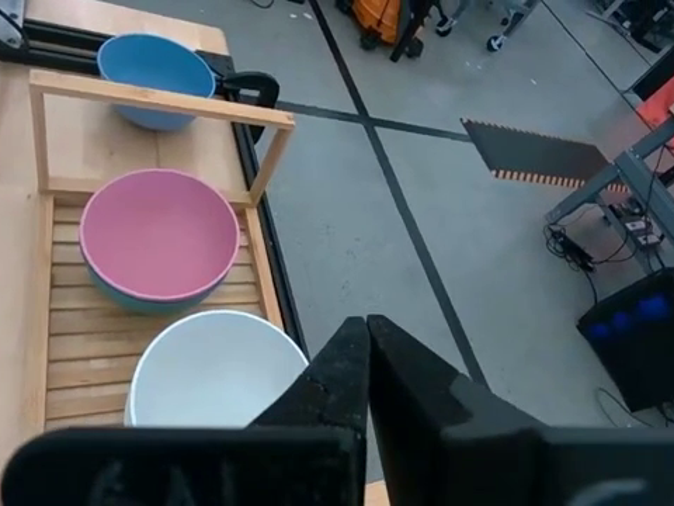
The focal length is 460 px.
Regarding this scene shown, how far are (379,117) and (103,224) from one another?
221.2cm

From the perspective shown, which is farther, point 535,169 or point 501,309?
point 535,169

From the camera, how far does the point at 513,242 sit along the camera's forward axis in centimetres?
235.2

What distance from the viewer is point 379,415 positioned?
0.088m

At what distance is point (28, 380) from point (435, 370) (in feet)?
1.422

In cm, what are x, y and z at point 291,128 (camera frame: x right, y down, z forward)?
(-5.2, -14.0, 50.7)

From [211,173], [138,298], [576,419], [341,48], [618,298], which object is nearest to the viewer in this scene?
[138,298]

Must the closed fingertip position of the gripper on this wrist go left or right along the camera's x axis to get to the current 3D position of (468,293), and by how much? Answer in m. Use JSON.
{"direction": "right", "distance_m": 0.563}

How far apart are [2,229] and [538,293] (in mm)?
2205

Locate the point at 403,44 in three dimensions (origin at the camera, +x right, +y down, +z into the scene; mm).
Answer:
(413, -1303, 2845)

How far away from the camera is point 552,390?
1885 millimetres

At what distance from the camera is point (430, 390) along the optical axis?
0.068 m

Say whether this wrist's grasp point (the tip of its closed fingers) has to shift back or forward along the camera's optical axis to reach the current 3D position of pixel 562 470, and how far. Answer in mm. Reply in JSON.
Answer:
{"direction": "back", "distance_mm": 74}

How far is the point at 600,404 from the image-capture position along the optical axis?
1961 mm

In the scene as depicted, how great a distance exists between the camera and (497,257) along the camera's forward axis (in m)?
2.231

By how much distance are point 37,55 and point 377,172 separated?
1720 millimetres

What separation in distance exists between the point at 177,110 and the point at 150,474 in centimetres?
45.7

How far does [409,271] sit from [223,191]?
1398mm

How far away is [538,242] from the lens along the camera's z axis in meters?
2.452

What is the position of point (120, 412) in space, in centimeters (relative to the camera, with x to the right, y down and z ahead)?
(-20.3, 14.9, 41.0)

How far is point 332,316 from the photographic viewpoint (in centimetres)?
160.9

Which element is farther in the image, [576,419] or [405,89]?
[405,89]

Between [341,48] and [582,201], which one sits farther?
[341,48]

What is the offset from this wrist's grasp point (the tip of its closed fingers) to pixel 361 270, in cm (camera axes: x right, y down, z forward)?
(8.9, 5.0, 168.8)

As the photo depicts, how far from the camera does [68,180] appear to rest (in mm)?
493

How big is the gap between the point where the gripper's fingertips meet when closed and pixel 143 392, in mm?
288

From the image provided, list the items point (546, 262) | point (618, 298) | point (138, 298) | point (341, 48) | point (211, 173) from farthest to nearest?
point (341, 48) → point (546, 262) → point (618, 298) → point (211, 173) → point (138, 298)
